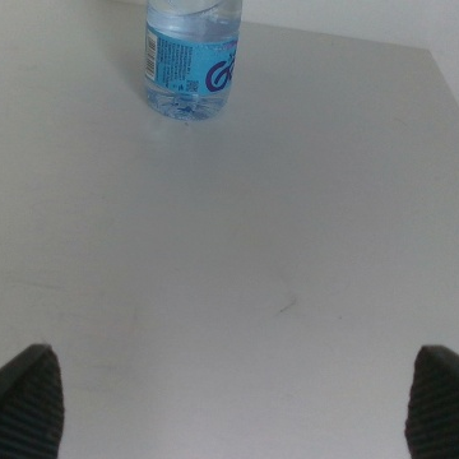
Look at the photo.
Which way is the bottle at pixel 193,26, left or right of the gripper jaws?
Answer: Left.
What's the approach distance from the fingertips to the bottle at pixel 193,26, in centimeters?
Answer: About 29.9 cm.
